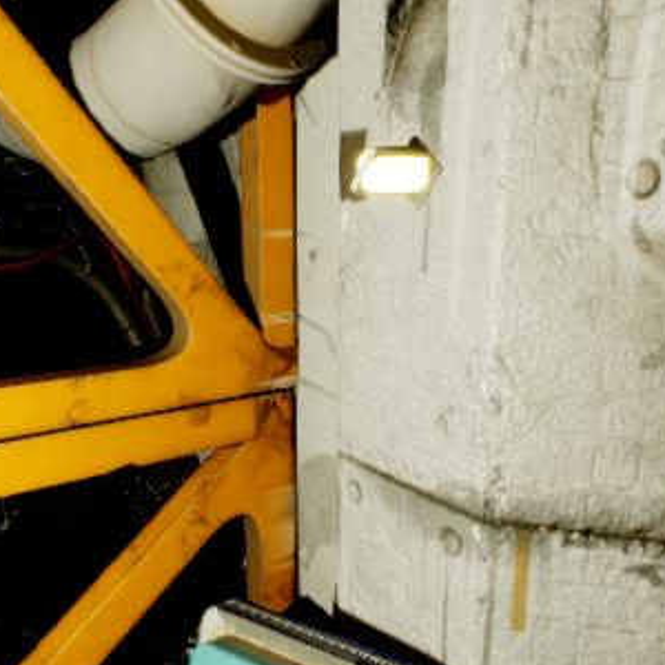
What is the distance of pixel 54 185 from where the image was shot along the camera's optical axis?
4156 millimetres

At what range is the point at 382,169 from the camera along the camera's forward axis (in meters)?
1.71

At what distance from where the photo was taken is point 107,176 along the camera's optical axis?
2564 mm

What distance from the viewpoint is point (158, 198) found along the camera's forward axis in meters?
4.20

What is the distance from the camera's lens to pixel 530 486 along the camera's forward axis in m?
1.73

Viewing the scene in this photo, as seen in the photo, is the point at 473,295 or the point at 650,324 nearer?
the point at 650,324

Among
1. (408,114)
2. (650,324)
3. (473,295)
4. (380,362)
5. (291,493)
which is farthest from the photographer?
(291,493)

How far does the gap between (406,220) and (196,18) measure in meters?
0.81

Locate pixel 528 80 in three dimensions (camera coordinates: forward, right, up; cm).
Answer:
(158, 43, 55)

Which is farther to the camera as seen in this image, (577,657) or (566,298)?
(577,657)

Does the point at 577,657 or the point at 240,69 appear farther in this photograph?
the point at 240,69

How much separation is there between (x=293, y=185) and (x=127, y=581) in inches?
69.8

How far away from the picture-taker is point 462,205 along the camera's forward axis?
1.73 meters

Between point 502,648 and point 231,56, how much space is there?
5.89 ft

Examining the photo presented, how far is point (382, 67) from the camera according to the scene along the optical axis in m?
1.91

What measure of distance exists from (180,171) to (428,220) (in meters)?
2.42

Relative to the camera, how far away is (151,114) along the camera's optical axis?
2.41 metres

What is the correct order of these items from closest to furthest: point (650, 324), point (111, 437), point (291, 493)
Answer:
point (650, 324) → point (111, 437) → point (291, 493)

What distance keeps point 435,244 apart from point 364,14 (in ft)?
2.18

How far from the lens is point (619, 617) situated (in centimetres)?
173

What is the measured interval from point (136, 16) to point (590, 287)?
156cm

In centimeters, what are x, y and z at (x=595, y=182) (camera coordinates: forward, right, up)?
(158, 58, 33)

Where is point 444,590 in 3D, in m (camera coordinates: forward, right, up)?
(1.92, 0.31, -0.72)
